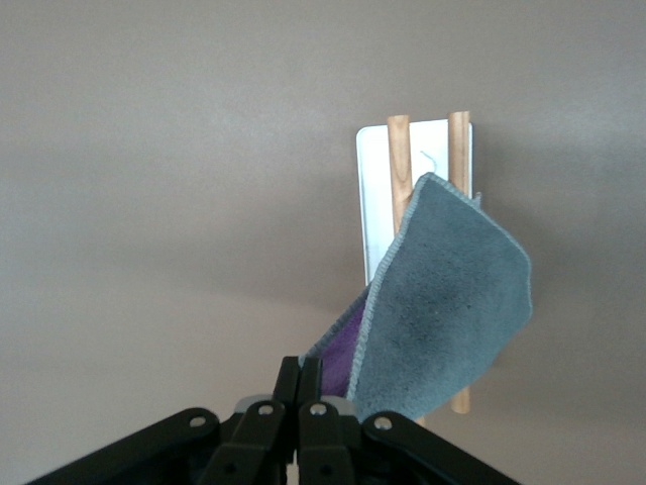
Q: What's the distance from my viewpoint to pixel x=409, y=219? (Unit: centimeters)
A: 20.4
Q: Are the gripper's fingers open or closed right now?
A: Closed
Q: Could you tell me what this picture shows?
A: A black robot gripper is by a blue-grey and purple cloth draped over two wooden rods, with a flat white rectangular piece behind them, against a plain greyish surface.
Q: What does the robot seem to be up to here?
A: Hanging or removing a cloth
